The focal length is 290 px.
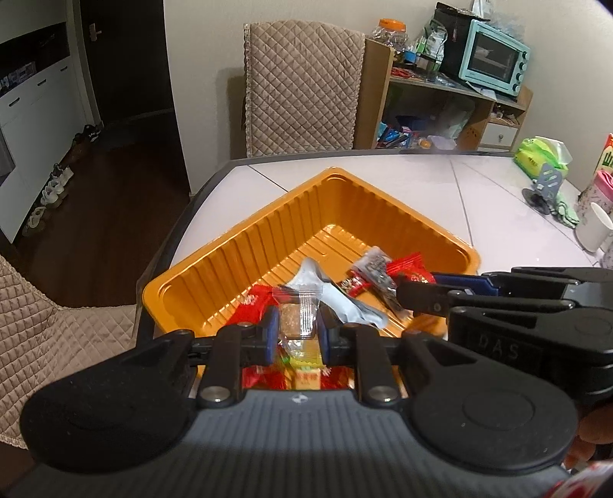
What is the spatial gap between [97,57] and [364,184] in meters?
2.96

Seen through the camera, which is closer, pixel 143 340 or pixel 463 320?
pixel 463 320

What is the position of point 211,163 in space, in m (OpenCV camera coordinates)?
(-0.448, -0.401, 1.368)

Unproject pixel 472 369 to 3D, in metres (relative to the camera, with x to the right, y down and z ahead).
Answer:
(0.047, 0.034, 0.061)

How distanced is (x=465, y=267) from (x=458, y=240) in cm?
3.2

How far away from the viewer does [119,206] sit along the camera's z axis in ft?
4.79

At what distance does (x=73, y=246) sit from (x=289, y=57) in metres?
1.45

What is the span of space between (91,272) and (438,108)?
6.409 feet

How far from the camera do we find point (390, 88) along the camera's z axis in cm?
121.4

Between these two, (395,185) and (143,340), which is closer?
(143,340)

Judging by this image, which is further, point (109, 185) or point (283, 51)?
point (109, 185)

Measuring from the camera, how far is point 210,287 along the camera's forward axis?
267mm

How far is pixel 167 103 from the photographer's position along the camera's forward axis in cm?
227.9

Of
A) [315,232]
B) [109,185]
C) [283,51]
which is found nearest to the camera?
[315,232]

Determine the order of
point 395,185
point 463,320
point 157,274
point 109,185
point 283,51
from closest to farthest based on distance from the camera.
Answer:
point 463,320 → point 157,274 → point 395,185 → point 283,51 → point 109,185

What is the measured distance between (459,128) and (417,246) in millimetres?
1179

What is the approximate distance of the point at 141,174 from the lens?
1669 mm

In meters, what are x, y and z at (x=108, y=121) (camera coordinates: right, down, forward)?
(-1.966, -1.243, 2.269)

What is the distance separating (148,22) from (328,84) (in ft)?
6.82

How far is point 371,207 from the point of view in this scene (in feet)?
1.10

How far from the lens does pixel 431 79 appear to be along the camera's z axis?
879mm

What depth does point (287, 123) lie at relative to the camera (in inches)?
40.00

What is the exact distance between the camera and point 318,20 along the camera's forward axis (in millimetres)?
915
